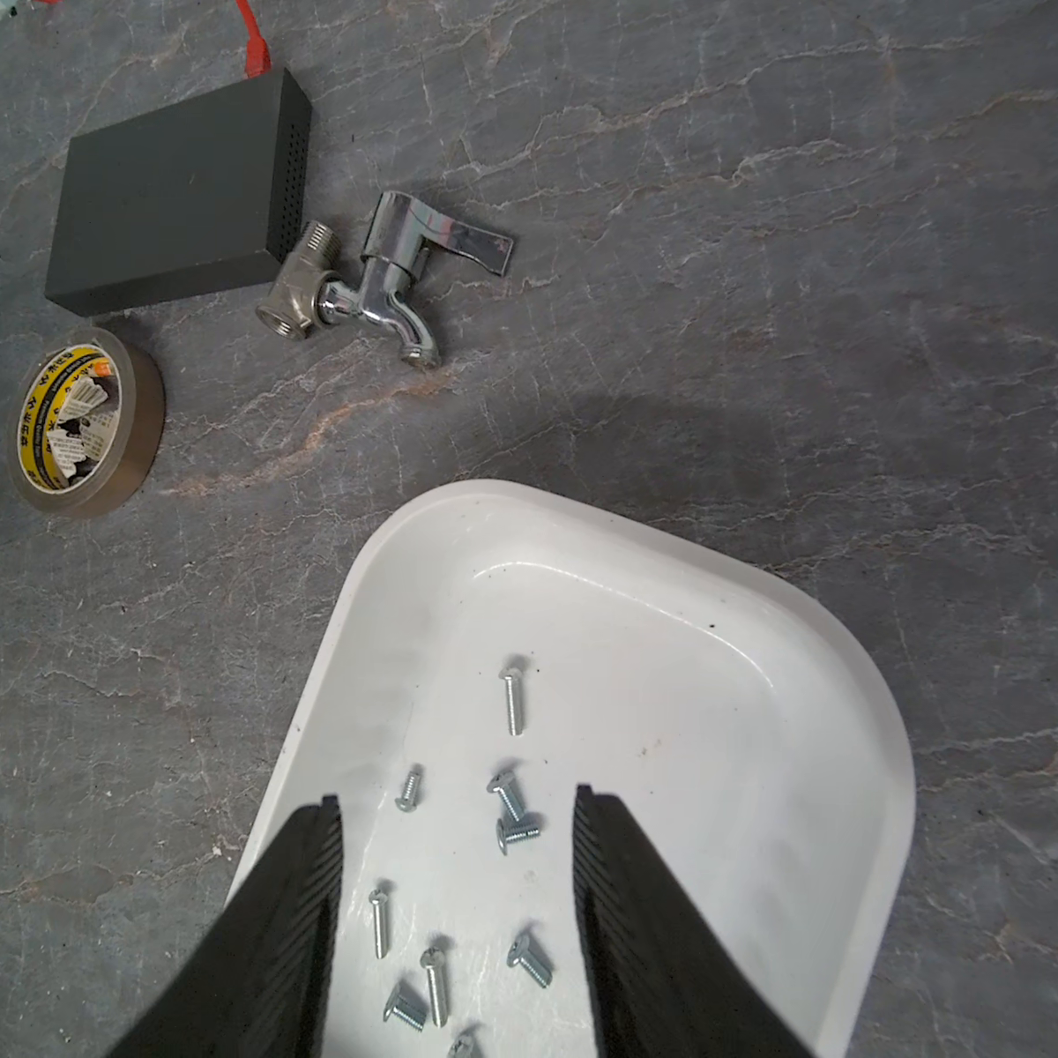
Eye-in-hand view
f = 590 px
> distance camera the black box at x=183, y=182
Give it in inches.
approx. 13in
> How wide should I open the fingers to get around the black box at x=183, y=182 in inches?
approx. 4in
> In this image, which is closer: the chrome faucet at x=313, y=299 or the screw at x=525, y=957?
the screw
